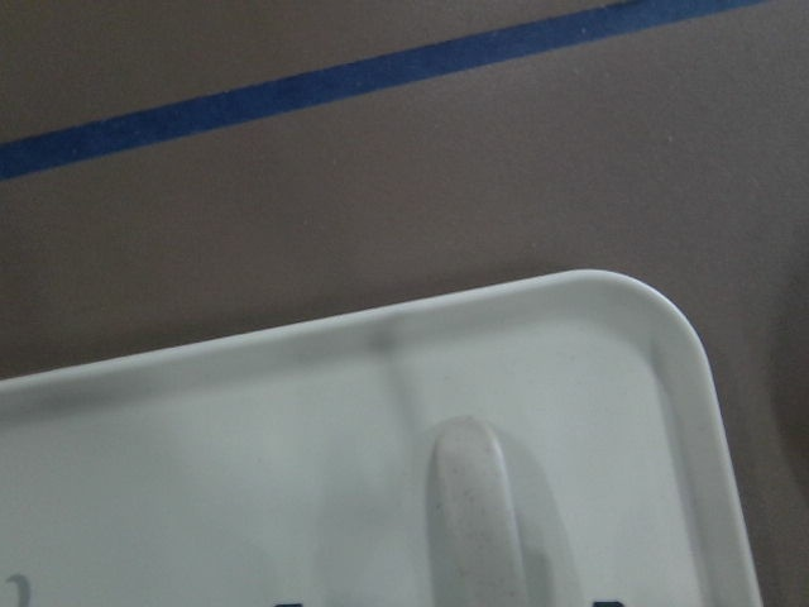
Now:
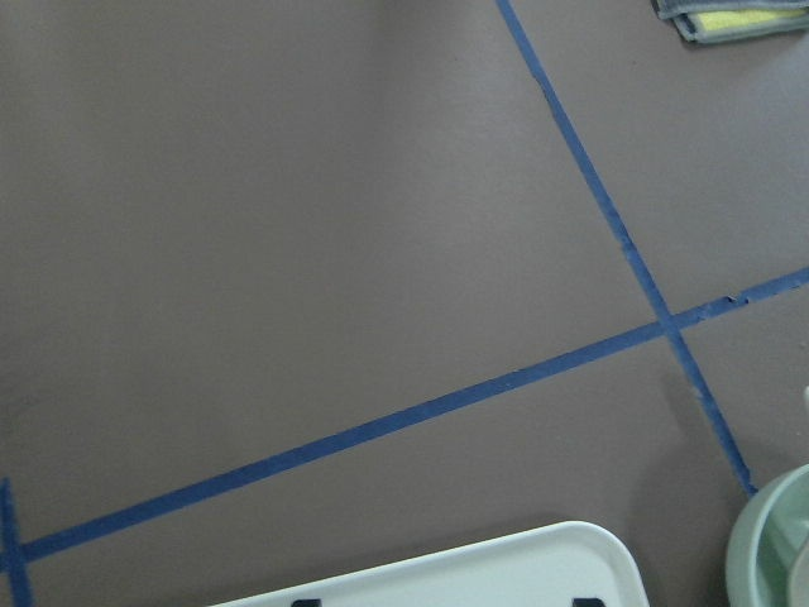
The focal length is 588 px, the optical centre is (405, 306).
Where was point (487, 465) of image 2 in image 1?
[532, 180]
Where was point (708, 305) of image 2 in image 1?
out of view
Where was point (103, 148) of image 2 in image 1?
out of view
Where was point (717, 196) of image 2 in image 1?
out of view
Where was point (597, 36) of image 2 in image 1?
out of view
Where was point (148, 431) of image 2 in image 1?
out of view
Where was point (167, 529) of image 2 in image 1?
out of view
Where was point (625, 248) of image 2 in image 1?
out of view
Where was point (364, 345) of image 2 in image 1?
out of view
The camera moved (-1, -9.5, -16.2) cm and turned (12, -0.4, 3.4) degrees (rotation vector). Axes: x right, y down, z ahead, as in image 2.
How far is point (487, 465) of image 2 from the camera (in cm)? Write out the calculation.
Same point in image 1: (532, 180)
Lens distortion: small
Without the rotation = (532, 180) rotated by (-12, 0.4, -3.4) degrees = (529, 298)
Shift in y = 298 - 465 = -167 px
Pixels from centre = 298 - 306 = -8 px
Depth = (focal length × move down - pixels from centre × move ahead) / shift = (588 × (-9.5) - (-8) × (-16.2)) / (-167) = (-5586 - 129.6) / (-167) = -5715.6 / (-167) = 34.2 cm
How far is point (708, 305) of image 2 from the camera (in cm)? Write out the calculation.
Same point in image 1: out of view, so can't triangulate
Estimated depth ≈ 38.0 cm
